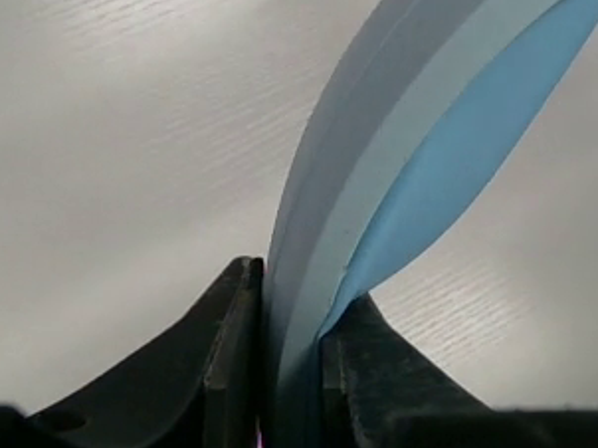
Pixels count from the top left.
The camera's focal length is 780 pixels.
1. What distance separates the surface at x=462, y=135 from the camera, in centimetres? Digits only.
10.6
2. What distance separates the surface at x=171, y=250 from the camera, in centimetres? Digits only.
40.5
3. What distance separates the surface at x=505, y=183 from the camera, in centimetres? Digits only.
45.9
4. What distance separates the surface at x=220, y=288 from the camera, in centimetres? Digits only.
12.7
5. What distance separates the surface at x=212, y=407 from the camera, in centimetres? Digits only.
8.4
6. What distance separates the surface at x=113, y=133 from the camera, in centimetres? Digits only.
39.3
